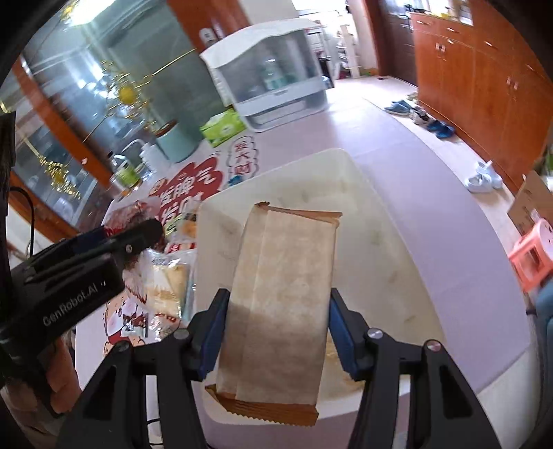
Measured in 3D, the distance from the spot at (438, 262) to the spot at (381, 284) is 97 mm.
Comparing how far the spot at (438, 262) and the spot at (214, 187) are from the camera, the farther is the spot at (214, 187).
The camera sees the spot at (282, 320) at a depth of 99 mm.
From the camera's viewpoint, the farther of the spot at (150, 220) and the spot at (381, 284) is the spot at (381, 284).
